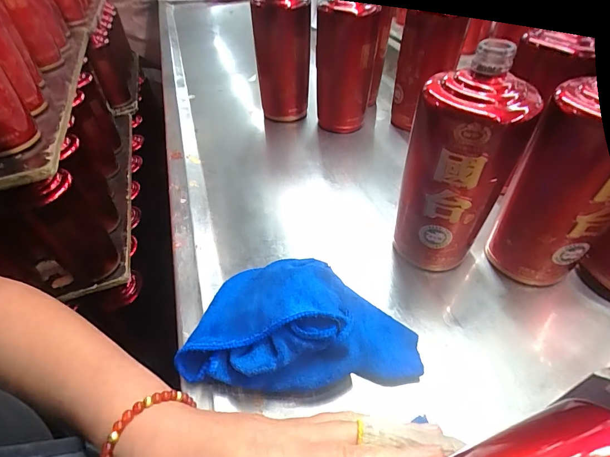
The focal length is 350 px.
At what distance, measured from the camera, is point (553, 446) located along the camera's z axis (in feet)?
0.470

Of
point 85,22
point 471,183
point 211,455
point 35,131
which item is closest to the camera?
point 211,455

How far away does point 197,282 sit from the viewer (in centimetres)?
34.0

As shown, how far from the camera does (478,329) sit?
1.539 feet

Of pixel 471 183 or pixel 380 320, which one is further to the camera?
pixel 380 320

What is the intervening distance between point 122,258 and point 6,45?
1.031ft

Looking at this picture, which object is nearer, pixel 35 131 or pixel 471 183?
pixel 471 183

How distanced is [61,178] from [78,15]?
420 mm

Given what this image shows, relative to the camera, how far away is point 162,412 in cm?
20.4

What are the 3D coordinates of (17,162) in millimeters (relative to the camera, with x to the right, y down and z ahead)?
(-331, -76, 406)

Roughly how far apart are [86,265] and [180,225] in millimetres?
231

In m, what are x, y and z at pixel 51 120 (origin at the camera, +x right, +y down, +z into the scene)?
(-0.363, -0.155, 0.505)

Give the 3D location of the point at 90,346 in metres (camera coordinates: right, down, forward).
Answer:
(-0.155, 0.086, 0.255)

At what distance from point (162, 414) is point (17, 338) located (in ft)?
0.445

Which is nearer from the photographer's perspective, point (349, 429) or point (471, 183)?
point (349, 429)

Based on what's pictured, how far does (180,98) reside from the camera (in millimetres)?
606

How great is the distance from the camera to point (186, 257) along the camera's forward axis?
14.24 inches

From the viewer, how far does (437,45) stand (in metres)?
0.459

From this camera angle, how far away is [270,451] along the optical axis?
0.554ft

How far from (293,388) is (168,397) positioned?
0.292 ft

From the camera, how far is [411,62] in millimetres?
490

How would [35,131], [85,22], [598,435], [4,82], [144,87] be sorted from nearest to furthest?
1. [598,435]
2. [4,82]
3. [35,131]
4. [85,22]
5. [144,87]

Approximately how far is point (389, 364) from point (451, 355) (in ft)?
0.850
